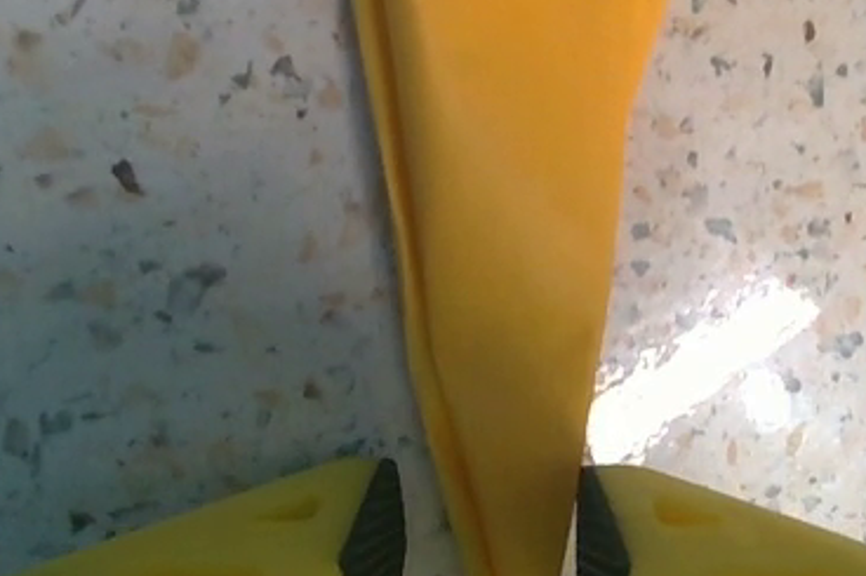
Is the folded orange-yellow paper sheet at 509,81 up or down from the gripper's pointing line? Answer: up
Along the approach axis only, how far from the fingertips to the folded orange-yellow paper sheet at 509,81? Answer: 1.8 cm
